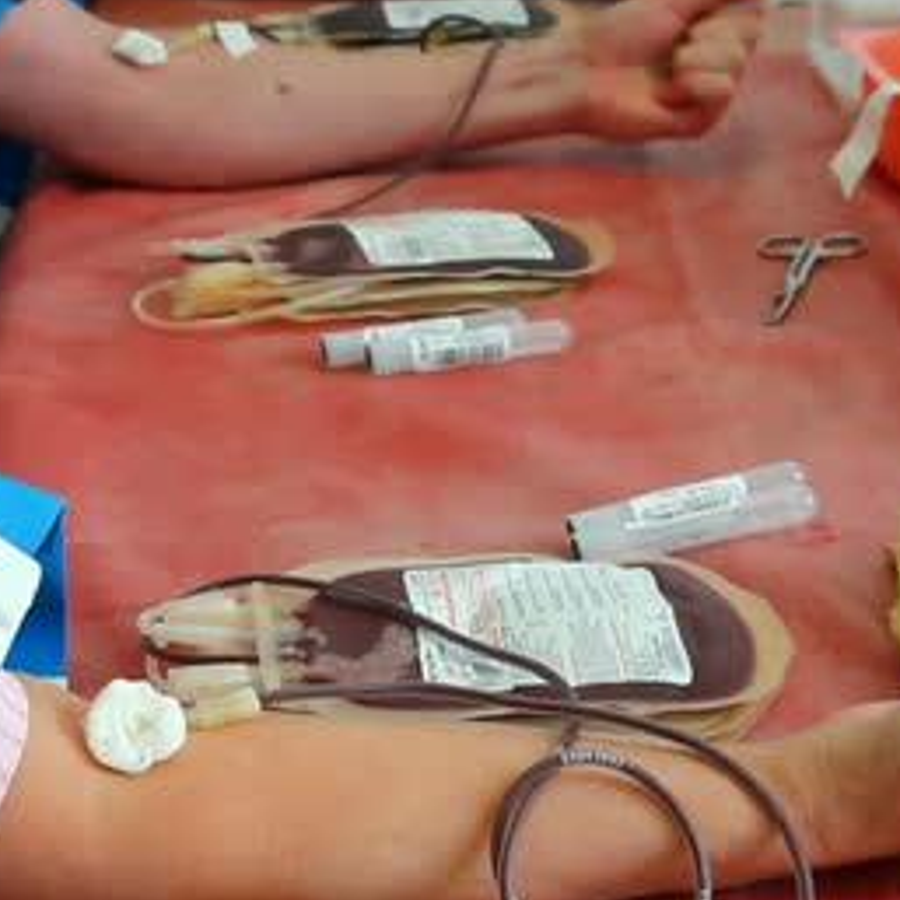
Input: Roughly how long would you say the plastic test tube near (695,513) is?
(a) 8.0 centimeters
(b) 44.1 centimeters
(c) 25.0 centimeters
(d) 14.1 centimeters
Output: (a) 8.0 centimeters
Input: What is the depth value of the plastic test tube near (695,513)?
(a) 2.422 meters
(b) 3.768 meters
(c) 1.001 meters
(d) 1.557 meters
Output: (c) 1.001 meters
